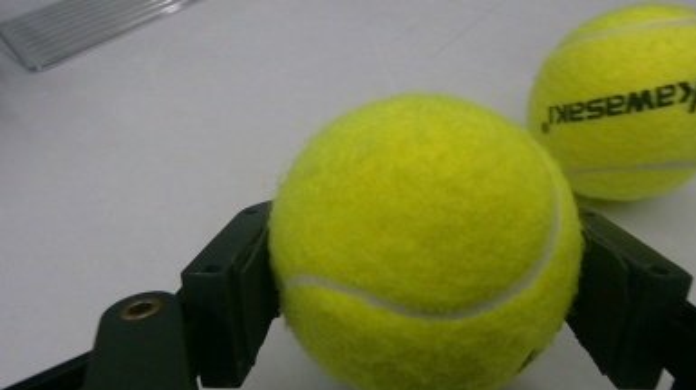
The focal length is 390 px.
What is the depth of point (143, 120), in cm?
20.5
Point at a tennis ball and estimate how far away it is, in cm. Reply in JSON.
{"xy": [423, 228], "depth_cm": 4.9}
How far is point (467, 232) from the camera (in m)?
0.050
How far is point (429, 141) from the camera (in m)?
0.053
